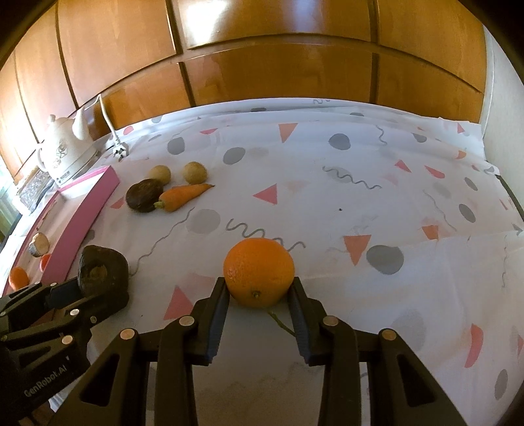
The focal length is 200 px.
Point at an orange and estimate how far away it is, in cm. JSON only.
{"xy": [259, 268], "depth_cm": 10.2}
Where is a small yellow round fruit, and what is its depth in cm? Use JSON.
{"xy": [195, 173], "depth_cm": 20.6}
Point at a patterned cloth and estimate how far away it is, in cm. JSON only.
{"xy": [388, 207], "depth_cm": 16.2}
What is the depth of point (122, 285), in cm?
12.0
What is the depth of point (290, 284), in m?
0.110
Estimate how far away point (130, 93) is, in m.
0.329
